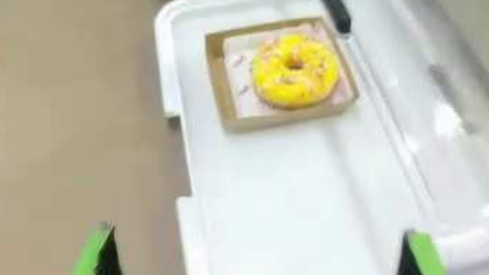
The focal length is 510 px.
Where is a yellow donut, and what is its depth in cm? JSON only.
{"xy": [293, 68], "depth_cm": 54.2}
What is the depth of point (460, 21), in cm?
186.1
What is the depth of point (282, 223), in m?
0.444
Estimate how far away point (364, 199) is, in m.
0.453
